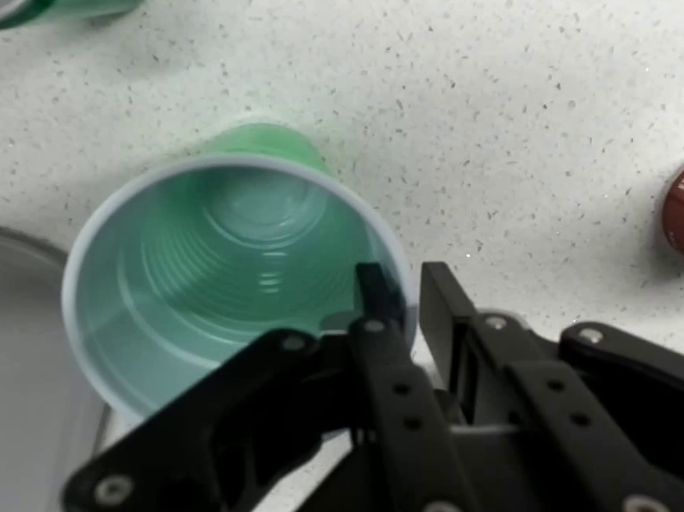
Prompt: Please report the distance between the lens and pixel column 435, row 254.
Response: Approx. 10.9 inches

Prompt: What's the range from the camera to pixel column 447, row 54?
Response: Approx. 9.4 inches

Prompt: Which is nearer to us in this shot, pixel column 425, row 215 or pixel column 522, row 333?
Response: Pixel column 522, row 333

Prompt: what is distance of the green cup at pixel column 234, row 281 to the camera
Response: Approx. 9.3 inches

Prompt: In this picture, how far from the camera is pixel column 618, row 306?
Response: Approx. 11.7 inches

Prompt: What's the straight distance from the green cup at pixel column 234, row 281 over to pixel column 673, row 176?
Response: Approx. 8.0 inches

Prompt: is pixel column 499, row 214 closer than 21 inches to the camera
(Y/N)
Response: Y

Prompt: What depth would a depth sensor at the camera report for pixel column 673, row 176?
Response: Approx. 10.6 inches

